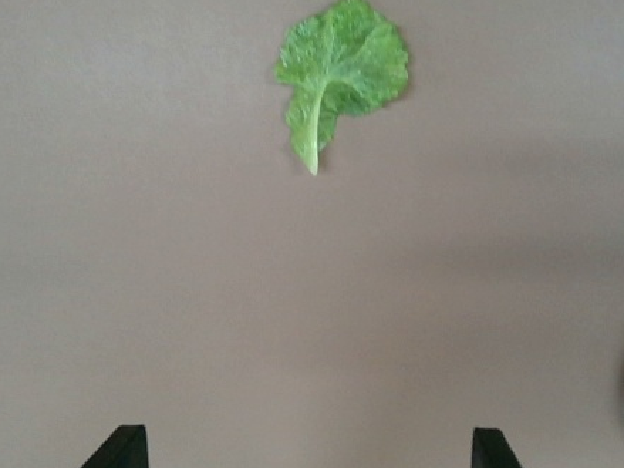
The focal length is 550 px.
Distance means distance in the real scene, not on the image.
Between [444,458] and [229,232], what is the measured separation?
0.375m

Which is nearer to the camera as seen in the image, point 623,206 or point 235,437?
point 623,206

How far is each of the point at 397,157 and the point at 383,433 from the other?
32.9 cm

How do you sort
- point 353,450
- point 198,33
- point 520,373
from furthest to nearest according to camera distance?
point 353,450 → point 520,373 → point 198,33

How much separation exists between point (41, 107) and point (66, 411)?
0.360 metres

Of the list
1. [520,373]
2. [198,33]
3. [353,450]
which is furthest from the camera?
[353,450]

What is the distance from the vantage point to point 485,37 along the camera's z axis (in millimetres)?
543

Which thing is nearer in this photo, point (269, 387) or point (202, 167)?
point (202, 167)

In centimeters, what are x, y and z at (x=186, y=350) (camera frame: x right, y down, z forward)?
(-14.6, 13.7, 64.9)

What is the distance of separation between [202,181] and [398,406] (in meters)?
0.343

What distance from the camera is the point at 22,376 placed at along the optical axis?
67.5cm

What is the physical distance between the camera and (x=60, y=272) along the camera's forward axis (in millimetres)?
640

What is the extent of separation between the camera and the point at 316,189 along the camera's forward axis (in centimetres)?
59.3

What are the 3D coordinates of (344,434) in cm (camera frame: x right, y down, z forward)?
(4.0, 24.3, 65.7)

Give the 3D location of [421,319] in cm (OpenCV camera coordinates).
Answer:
(12.4, 9.7, 61.6)

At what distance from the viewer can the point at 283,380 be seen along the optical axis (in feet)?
2.124

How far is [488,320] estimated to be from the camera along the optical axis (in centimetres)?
60.9

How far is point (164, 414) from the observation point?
67.1cm

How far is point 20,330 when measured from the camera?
0.661 m

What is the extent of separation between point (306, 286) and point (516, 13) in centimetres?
35.5

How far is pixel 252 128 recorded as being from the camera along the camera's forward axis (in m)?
0.584

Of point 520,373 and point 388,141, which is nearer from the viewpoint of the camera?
point 388,141

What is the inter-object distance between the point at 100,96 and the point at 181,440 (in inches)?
16.17
